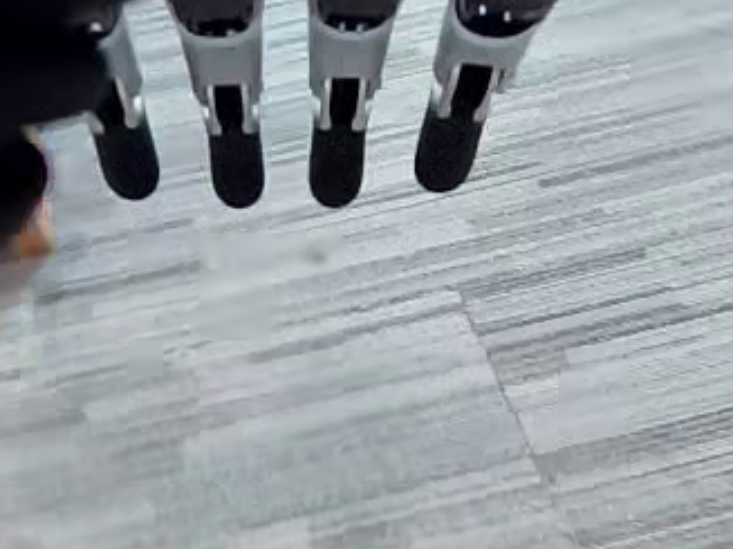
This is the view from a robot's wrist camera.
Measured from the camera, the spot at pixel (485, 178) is 0.771 meters away.
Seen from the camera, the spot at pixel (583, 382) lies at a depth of 0.605 meters.
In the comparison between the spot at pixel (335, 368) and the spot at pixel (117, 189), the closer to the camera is the spot at pixel (117, 189).
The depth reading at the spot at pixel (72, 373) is 0.629 meters.
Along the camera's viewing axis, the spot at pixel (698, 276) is 0.676 meters out.
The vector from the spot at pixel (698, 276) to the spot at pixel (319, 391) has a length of 0.369 meters.
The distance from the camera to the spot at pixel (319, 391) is 0.608 meters.
